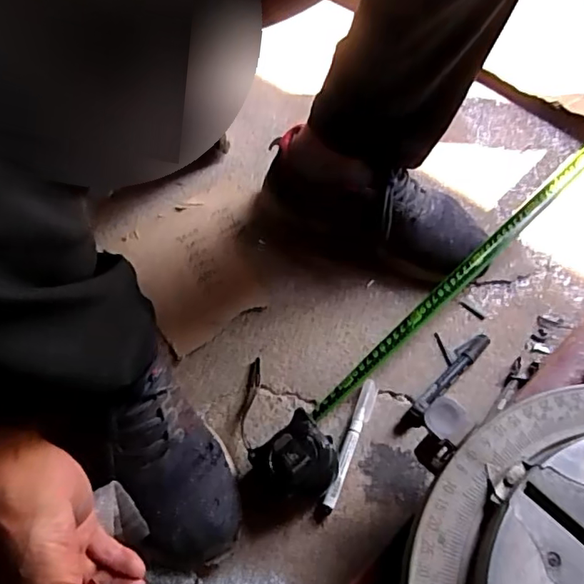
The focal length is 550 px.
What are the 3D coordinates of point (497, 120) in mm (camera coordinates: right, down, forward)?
(287, -239, 769)

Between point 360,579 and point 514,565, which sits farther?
point 360,579

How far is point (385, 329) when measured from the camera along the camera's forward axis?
1.960ft

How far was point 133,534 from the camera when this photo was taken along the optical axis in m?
0.464

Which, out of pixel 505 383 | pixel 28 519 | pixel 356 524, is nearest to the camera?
pixel 28 519

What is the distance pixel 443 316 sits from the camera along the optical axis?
0.597 metres

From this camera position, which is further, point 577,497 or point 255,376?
point 255,376

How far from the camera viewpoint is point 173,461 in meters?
0.470

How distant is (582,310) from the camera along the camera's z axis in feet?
1.932

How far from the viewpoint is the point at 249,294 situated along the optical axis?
24.68 inches

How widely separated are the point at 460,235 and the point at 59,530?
18.32 inches

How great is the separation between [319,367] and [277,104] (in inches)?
16.40

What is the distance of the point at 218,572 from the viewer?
47.4 cm

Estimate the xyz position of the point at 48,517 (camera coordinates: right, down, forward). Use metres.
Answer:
(-0.154, 0.143, 0.352)

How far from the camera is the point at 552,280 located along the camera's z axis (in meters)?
0.616

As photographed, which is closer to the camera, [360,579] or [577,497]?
[577,497]

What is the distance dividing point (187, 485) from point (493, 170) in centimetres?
53.4

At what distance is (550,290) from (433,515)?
31.7 cm

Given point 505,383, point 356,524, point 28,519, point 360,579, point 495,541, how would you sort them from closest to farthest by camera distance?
point 28,519 < point 495,541 < point 360,579 < point 356,524 < point 505,383

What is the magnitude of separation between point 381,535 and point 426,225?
0.312m

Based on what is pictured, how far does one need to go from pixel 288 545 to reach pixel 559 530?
0.220 metres

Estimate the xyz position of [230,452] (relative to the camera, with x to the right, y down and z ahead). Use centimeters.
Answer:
(-5.9, 15.2, 52.8)

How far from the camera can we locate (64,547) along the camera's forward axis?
13.89 inches
